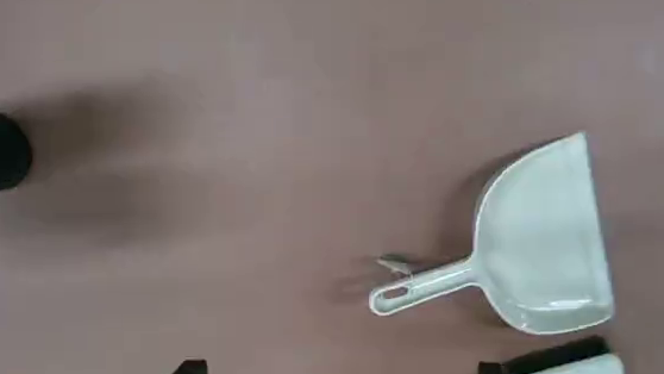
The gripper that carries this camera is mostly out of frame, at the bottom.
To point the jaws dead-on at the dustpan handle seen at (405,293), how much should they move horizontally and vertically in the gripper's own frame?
right 4.4 centimetres, then down 9.7 centimetres

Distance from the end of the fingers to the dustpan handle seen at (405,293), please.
~43.5 centimetres

